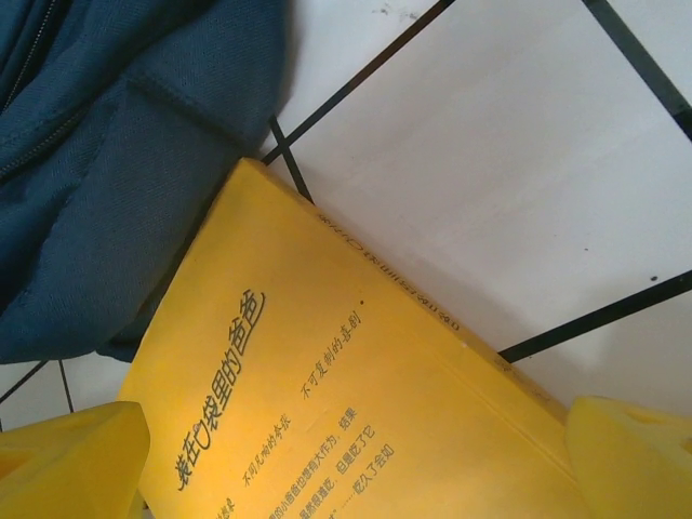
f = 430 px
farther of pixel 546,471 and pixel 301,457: pixel 301,457
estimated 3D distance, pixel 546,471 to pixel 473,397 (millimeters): 23
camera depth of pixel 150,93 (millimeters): 135
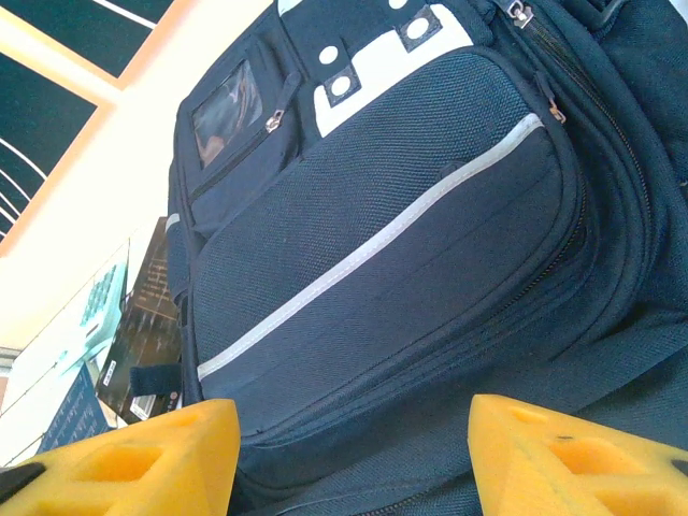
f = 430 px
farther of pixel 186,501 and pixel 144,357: pixel 144,357
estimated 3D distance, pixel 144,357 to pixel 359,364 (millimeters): 300
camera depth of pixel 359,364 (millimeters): 196
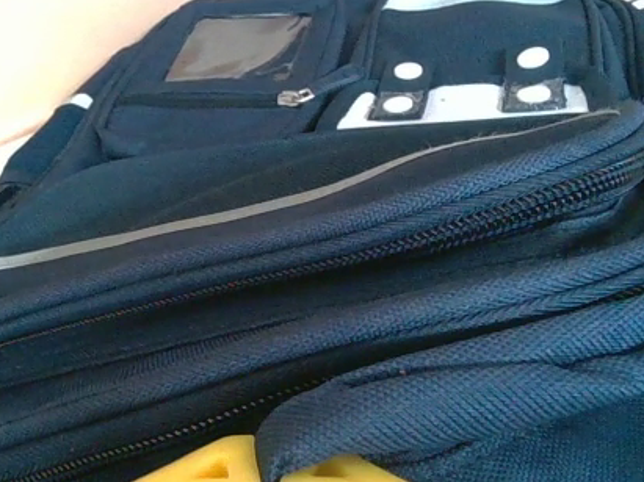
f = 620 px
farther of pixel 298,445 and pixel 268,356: pixel 268,356
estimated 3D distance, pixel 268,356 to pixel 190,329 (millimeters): 21
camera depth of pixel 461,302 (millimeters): 102
